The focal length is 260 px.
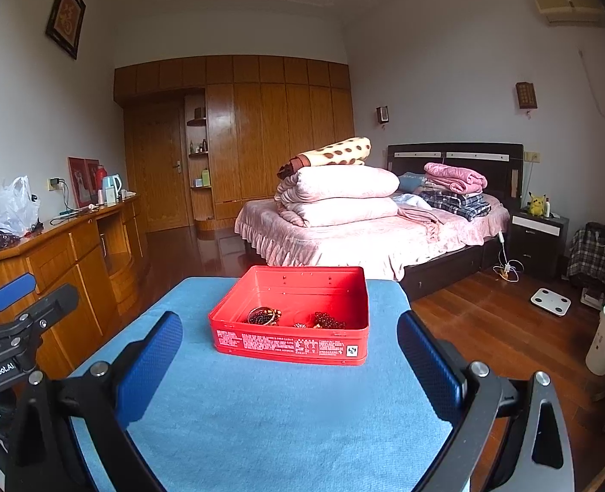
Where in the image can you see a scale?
(552,302)

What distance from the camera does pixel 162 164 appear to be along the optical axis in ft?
11.429

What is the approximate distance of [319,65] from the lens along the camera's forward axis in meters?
3.457

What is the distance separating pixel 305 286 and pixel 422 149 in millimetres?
2885

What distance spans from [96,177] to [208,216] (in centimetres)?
194.8

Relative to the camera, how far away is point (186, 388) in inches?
12.44

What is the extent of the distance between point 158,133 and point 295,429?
4223mm

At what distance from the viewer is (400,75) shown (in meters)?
2.749

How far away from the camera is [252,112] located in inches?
130.54

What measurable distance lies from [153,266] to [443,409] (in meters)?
2.712

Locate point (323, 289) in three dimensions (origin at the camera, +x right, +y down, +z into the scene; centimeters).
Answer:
(4.7, 9.5, 57.8)

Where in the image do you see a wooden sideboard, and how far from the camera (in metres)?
(74, 252), 0.875 metres

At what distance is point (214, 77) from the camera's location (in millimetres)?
2967

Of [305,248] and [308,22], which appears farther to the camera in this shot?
[308,22]

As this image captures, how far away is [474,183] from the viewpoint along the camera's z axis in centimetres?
151.1

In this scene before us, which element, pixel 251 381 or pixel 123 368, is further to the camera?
pixel 251 381

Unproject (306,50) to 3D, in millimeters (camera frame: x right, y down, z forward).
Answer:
(99, -3059, 3299)

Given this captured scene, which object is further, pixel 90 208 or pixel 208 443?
pixel 90 208

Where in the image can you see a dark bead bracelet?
(262, 316)

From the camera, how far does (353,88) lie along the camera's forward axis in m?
3.678

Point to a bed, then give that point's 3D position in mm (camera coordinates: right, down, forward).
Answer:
(365, 235), at (312, -49, 1272)
